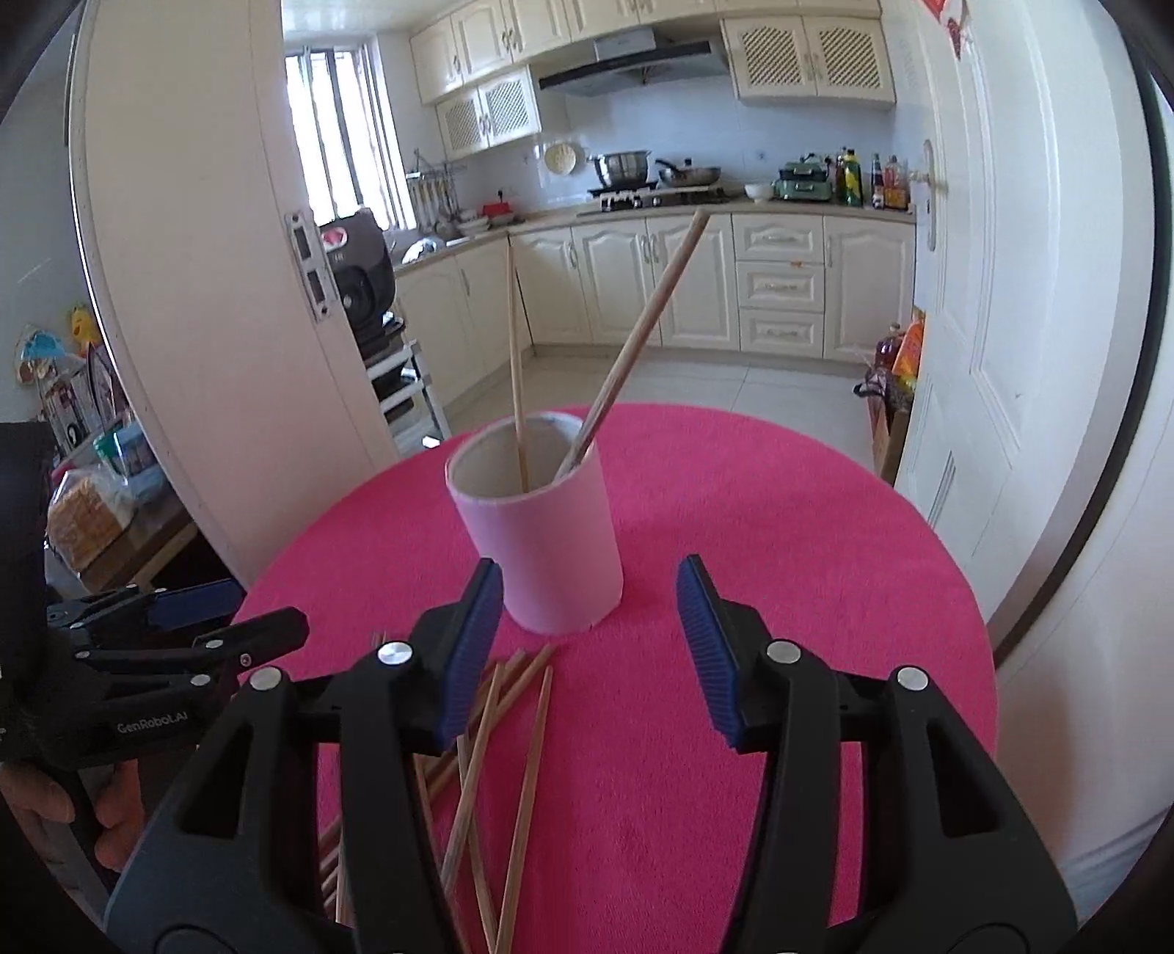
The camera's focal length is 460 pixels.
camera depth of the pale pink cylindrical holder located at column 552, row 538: 8.3 inches
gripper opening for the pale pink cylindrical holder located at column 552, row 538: 2.8 inches
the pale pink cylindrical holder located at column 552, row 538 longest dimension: 5.0 inches
